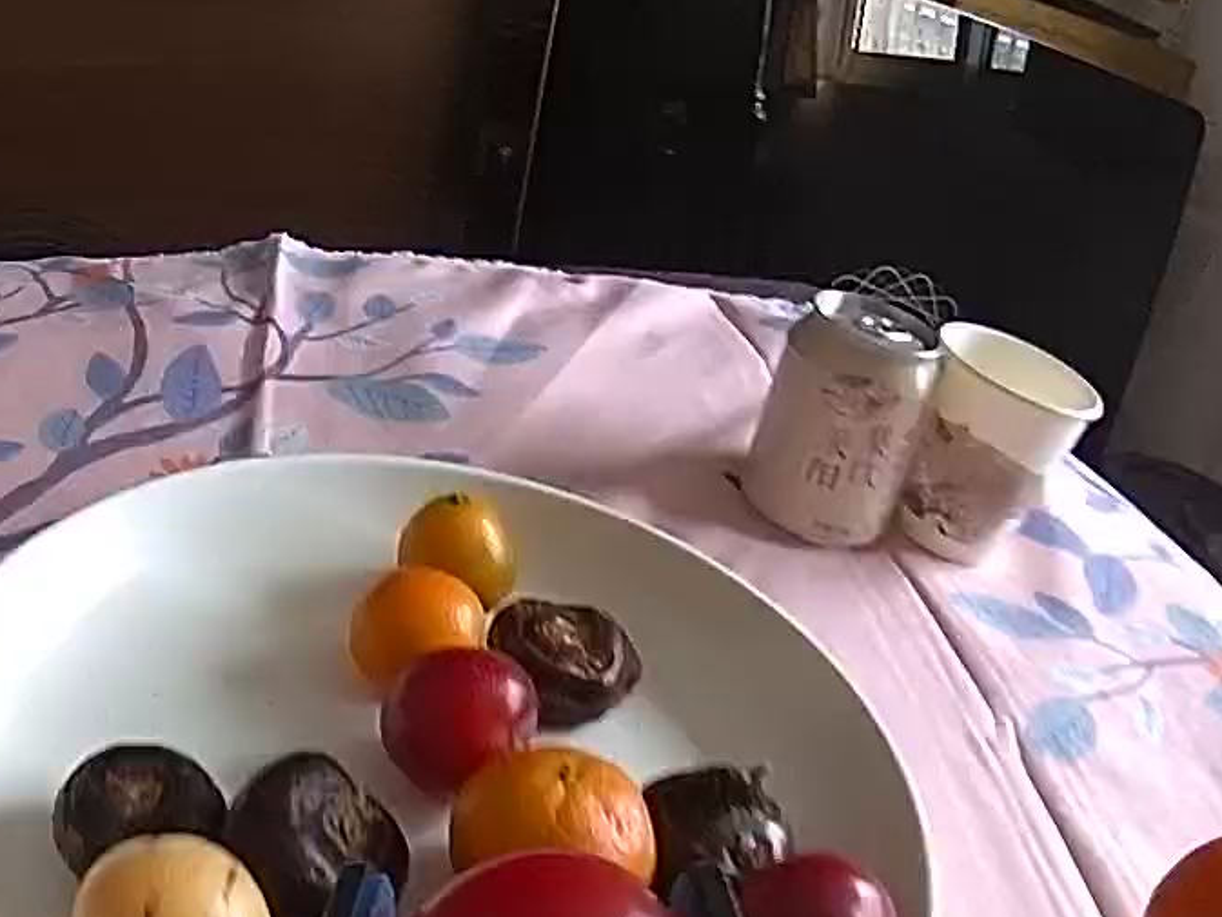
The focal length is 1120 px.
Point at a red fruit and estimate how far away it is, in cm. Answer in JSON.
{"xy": [454, 712], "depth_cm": 27.2}
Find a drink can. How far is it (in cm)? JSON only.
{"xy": [837, 425], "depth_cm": 40.9}
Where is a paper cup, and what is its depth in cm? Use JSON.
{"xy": [1010, 416], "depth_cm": 40.3}
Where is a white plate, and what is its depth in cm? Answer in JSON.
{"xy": [182, 614], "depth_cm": 31.2}
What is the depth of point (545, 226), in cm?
108.6
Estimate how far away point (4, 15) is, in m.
0.847
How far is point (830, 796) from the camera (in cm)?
29.8
